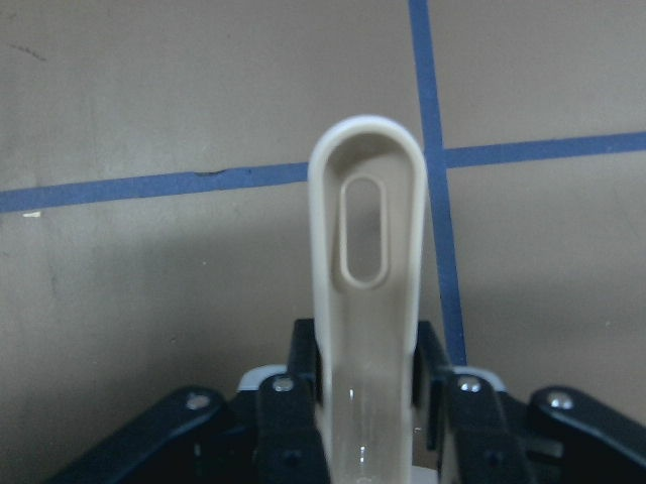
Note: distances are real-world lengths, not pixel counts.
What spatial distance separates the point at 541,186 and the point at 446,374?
0.531 ft

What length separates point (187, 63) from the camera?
23.3 cm

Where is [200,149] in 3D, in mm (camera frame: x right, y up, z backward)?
(-63, 45, -231)

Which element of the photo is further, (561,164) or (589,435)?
(561,164)

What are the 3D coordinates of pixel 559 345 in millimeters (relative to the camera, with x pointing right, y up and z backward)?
(118, -53, -238)

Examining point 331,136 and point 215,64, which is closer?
point 331,136

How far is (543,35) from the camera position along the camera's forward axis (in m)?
0.247

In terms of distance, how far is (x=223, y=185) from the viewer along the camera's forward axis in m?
0.229

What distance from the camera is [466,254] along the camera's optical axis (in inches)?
9.33

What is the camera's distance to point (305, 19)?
0.238 m

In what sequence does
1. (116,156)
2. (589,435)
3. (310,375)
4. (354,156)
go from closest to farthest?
(589,435), (310,375), (354,156), (116,156)

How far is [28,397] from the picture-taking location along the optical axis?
21.9 cm

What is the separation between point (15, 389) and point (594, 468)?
0.238 metres

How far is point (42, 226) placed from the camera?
0.224m

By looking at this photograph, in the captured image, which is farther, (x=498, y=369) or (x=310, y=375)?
(x=498, y=369)

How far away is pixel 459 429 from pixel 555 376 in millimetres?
175

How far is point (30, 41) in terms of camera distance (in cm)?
22.8

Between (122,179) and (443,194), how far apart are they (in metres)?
0.159

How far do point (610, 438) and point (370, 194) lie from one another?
14.7 cm

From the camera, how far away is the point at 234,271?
229mm

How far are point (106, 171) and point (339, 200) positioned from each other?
137 mm

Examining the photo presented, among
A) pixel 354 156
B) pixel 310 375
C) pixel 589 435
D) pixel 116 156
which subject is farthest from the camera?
pixel 116 156

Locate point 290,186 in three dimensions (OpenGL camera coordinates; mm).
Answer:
(-19, 27, -233)
